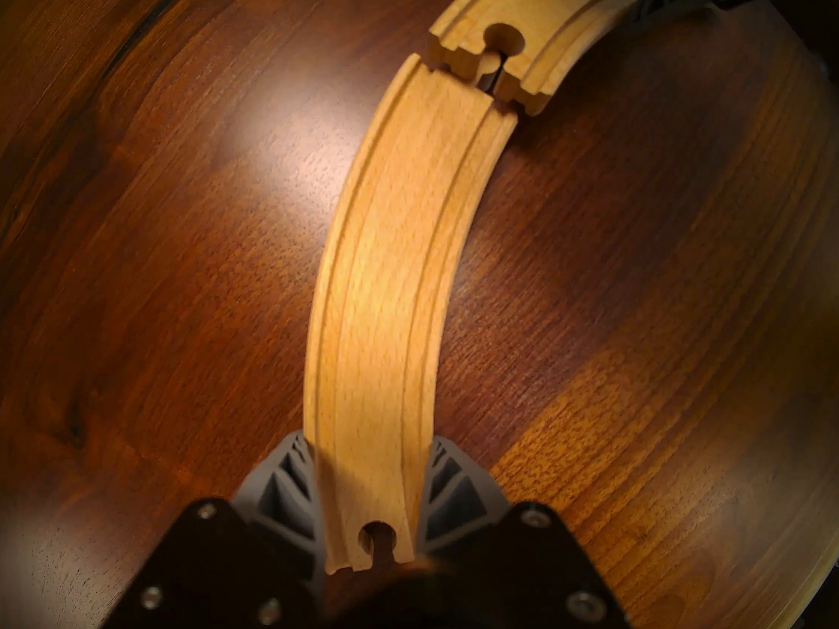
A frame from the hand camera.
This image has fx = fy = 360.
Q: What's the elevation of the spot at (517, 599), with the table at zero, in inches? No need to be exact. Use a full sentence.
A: Measured up from the table, the spot at (517, 599) is at 3 inches.
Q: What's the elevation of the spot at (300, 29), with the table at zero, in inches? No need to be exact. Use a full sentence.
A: Measured up from the table, the spot at (300, 29) is at 0 inches.
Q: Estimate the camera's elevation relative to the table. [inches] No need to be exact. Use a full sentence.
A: The lens's height over the table is 5 inches.
